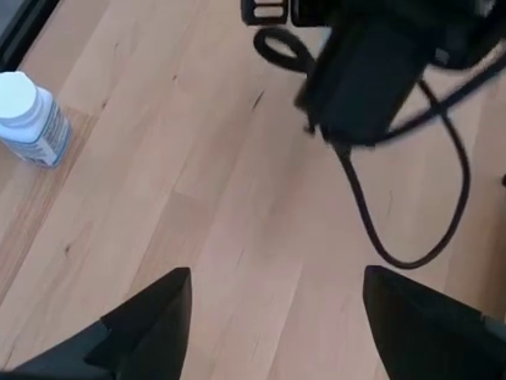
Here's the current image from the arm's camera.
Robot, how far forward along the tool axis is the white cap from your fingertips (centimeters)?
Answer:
approx. 21.7 centimetres
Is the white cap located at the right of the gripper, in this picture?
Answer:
no
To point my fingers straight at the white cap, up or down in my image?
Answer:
up
